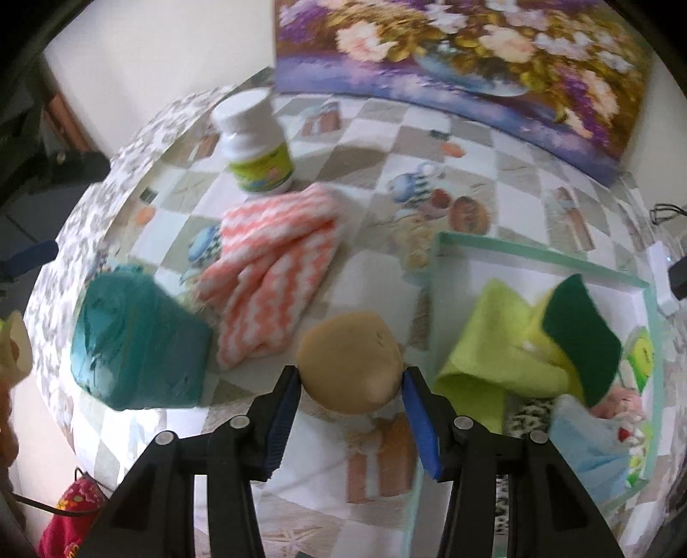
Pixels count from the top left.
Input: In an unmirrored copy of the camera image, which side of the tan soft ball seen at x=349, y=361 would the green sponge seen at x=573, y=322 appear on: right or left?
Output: Right
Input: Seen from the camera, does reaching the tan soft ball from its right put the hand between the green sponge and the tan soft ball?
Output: Yes
